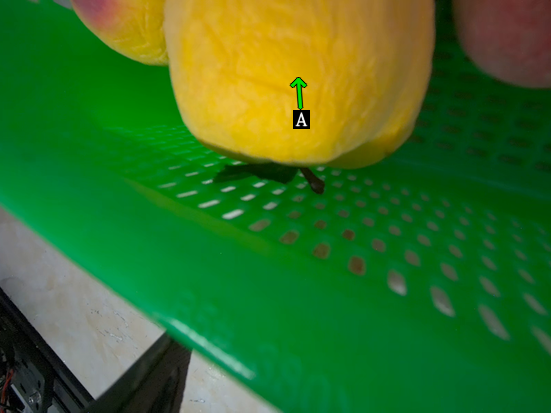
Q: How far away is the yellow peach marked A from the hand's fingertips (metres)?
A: Approximately 0.088m.
